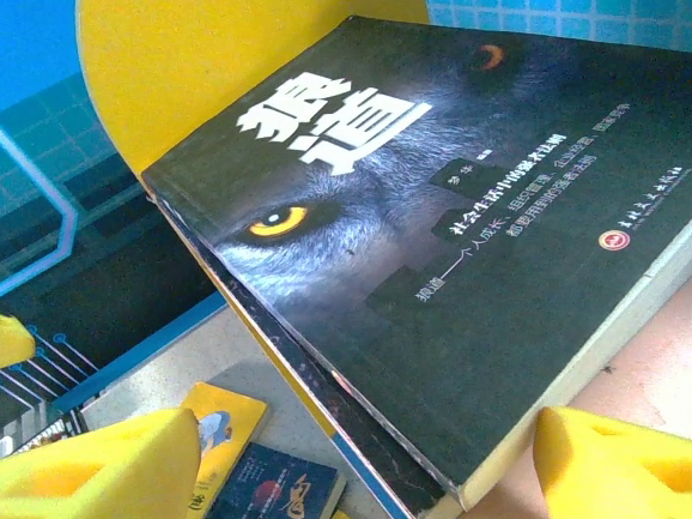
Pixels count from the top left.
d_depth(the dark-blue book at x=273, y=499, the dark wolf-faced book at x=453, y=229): 398 millimeters
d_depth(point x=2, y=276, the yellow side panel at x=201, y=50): 445 millimeters
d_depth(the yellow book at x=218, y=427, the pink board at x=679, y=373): 518 millimeters
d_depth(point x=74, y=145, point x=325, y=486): 145 millimeters
